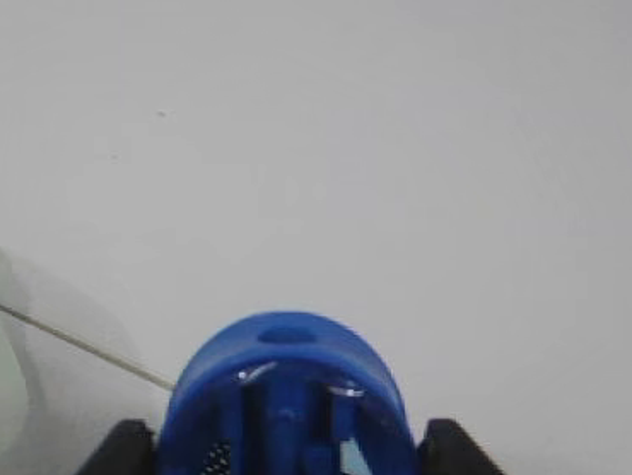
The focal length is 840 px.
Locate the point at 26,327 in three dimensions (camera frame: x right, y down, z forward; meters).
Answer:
(-0.118, 0.037, 0.338)

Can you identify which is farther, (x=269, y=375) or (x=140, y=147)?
(x=140, y=147)

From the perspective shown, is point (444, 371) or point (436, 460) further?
point (444, 371)

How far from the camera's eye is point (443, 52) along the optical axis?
579 mm

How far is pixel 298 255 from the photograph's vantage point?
0.40 metres

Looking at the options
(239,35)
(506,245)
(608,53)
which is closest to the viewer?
(506,245)

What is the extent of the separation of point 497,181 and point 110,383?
0.25 meters

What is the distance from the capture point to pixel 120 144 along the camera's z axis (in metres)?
0.44

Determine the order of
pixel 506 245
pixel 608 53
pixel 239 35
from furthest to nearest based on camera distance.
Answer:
pixel 608 53 → pixel 239 35 → pixel 506 245

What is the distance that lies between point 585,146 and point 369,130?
0.438 feet

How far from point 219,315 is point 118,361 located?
0.05m

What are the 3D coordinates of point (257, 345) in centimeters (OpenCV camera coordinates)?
(-0.8, 1.4, 11.1)

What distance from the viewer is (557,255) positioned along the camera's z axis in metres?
0.43

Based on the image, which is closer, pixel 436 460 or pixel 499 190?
pixel 436 460

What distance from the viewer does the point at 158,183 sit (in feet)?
1.39

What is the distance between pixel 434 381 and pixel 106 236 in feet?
0.54

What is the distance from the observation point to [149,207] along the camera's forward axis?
1.337 ft

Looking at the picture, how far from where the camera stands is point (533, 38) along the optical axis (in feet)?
2.02

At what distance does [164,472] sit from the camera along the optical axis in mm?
108

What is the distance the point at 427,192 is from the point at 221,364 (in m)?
0.36

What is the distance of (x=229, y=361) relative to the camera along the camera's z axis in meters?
0.11

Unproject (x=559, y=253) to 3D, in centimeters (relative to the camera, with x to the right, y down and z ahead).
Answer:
(12.4, 0.8, 43.3)

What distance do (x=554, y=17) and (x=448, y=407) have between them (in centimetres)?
40.3
